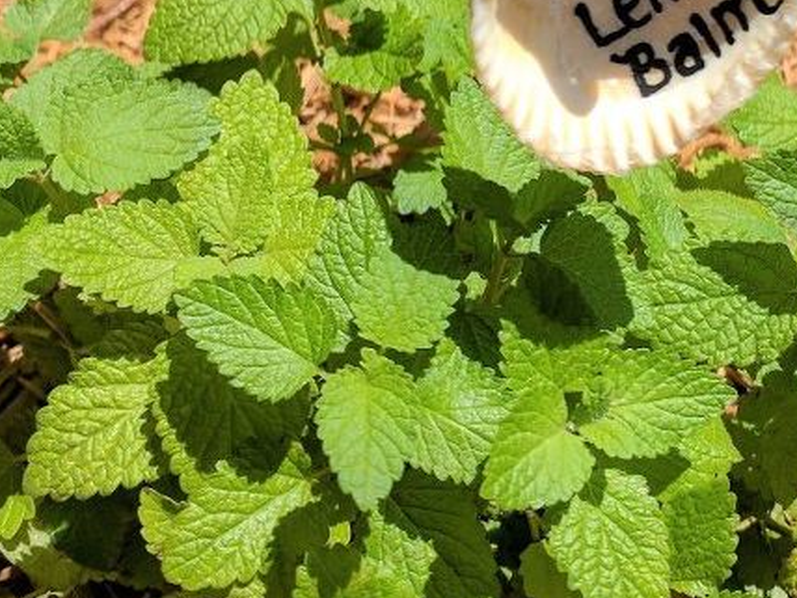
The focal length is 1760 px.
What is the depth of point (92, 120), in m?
0.376
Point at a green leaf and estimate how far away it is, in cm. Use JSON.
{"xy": [112, 123], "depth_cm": 37.7}
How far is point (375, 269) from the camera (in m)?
0.351
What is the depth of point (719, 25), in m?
0.336
